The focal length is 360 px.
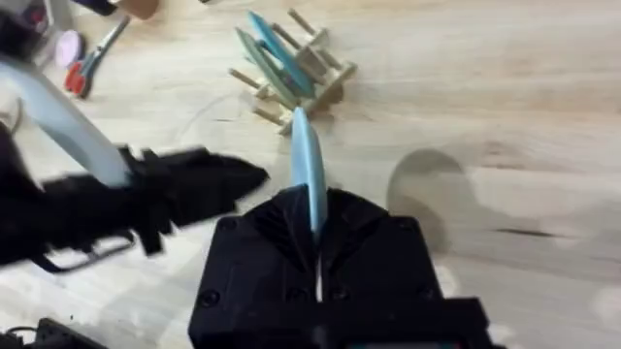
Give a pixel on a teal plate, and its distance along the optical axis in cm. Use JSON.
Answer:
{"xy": [275, 50], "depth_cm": 35.5}

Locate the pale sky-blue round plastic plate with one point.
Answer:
(310, 170)

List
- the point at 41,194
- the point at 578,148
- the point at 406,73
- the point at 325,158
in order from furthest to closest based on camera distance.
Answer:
the point at 325,158
the point at 406,73
the point at 578,148
the point at 41,194

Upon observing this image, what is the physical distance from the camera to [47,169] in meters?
0.731

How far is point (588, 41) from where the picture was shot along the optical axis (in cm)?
32.8

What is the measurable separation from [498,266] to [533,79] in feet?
0.601

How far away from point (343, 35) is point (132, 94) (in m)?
0.410

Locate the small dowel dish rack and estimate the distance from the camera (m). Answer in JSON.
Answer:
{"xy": [290, 72], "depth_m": 0.367}

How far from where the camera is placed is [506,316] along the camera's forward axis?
1.071ft

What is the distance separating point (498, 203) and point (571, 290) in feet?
0.304

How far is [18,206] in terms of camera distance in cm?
23.0

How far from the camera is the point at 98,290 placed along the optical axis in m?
0.595

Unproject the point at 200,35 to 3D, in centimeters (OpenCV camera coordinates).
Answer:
(-18.6, -21.7, 57.5)

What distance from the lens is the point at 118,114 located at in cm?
64.5

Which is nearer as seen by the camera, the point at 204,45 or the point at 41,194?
the point at 41,194

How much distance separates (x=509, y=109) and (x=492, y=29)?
0.088 meters

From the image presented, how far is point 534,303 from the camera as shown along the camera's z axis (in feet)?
1.045

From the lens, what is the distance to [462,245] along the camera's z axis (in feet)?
1.155

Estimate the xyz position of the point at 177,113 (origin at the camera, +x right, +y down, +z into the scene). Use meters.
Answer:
(-0.222, -0.089, 0.572)
